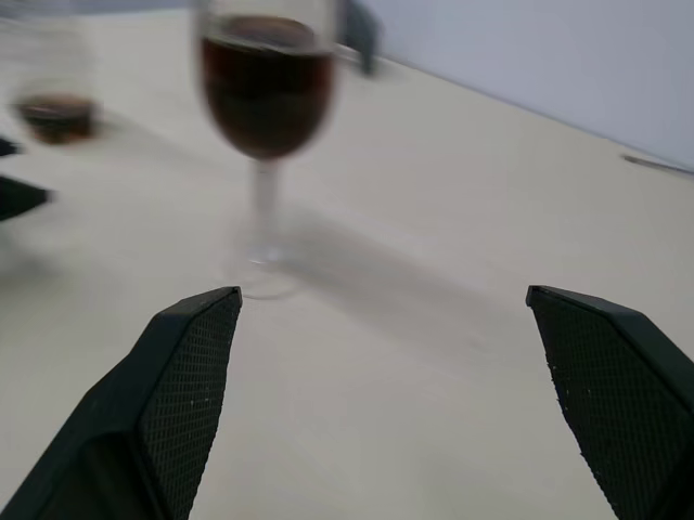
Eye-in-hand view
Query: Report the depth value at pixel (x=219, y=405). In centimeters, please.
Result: Roughly 8.8 cm.
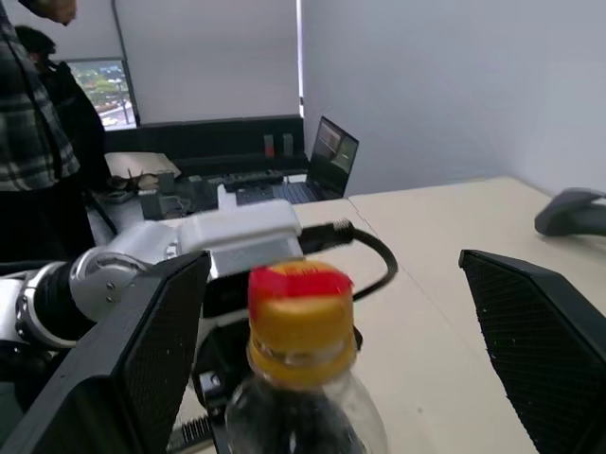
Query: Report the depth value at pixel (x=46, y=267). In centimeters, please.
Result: Roughly 26.4 cm.
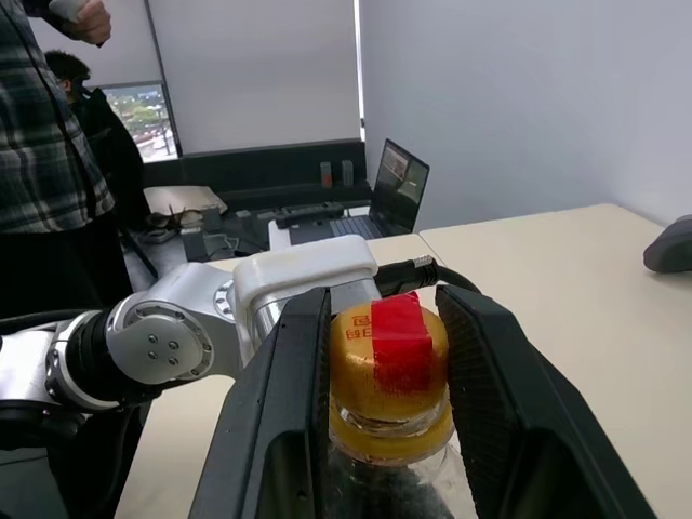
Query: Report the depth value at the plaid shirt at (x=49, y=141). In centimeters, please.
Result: Roughly 76.9 cm.
